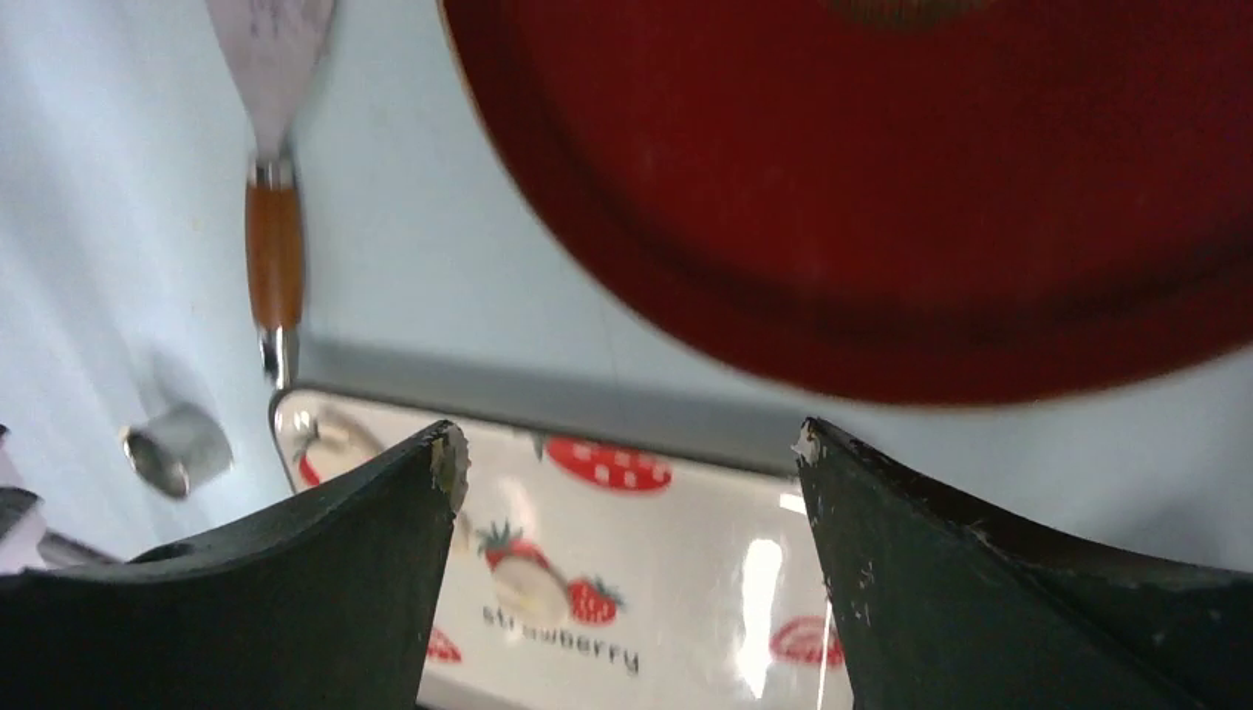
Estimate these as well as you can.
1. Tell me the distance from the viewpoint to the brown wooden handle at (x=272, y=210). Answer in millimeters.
305 millimeters
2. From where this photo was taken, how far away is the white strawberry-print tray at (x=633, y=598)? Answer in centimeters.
34.4 centimeters
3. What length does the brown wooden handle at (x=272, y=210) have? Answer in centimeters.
7.3 centimeters
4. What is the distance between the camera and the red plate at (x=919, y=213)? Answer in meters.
0.207 meters
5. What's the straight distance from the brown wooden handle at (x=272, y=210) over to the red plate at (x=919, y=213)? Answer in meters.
0.286 meters
